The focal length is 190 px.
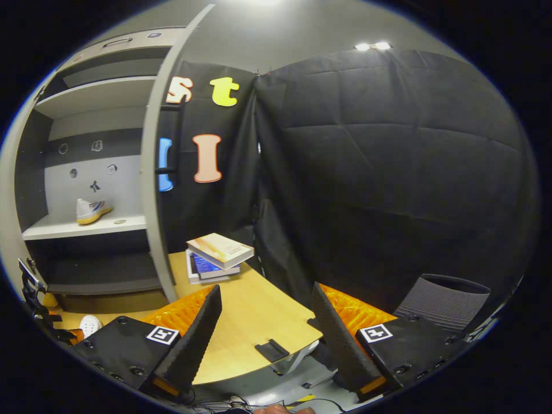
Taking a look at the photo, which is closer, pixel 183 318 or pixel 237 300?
pixel 183 318

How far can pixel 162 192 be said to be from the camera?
2.373ft

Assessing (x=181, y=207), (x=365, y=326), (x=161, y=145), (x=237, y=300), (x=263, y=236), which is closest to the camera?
(x=365, y=326)

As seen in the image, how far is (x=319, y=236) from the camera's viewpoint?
2.765 feet

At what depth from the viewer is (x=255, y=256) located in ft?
3.751

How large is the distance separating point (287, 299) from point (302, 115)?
90.6 cm

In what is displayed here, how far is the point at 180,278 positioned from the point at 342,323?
71.2 cm

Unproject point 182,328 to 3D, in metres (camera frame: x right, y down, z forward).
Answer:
(-0.051, 0.078, 0.071)

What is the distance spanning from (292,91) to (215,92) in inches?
18.01

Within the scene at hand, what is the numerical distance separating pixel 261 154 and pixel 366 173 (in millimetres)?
649

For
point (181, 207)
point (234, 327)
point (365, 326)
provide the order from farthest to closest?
1. point (181, 207)
2. point (234, 327)
3. point (365, 326)

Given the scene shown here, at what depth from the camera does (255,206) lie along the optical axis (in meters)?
1.139

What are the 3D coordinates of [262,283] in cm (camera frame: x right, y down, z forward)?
(-5.1, 34.5, 66.7)

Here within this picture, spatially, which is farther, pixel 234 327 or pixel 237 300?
pixel 237 300

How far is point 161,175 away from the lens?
685mm

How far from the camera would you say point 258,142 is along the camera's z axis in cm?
107.2

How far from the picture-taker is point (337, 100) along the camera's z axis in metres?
0.645

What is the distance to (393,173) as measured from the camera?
21.87 inches

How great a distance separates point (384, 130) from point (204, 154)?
0.858m

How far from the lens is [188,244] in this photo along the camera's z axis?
2.356ft

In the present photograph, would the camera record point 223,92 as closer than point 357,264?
No

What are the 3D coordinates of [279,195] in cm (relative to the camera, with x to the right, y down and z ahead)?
(2.2, -7.2, 102.0)

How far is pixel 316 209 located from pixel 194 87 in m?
1.022
